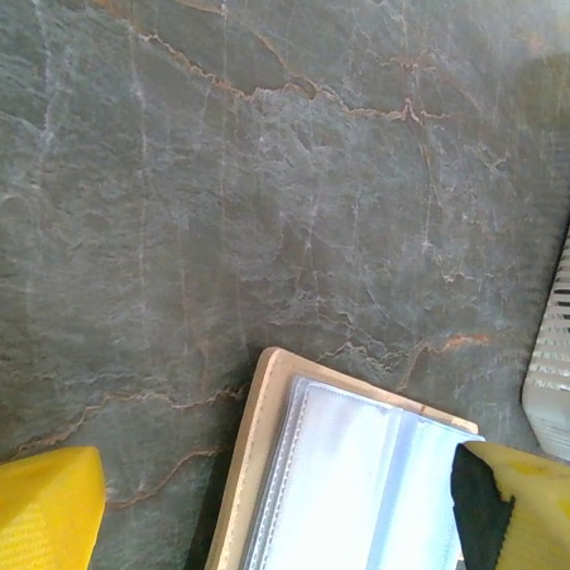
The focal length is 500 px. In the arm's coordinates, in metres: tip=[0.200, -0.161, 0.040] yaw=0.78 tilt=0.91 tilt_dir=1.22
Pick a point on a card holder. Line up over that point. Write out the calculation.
Card holder: at (350, 499)
Going straight down, the gripper lands at: (170, 427)
Error right in the image ≈ 0.057 m
Error up in the image ≈ -0.039 m
Image right, in the arm's axes = (cos(yaw), sin(yaw)) = (cos(0.78), sin(0.78)) = (0.711, 0.703)
Image up, in the arm's axes = (-sin(yaw), cos(yaw)) = (-0.703, 0.711)
Move = error right × image right + error up × image up = 0.057 × (0.711, 0.703) + (-0.039) × (-0.703, 0.711) = (0.068, 0.012) m
Goal = tip + move = (0.200, -0.161) + (0.068, 0.012) = (0.268, -0.149) m
Length of the move = √(0.068² + 0.012²) = 0.069 m
Lined up to begin with (within 0.02 m)? 0.069 ≥ 0.02, so no
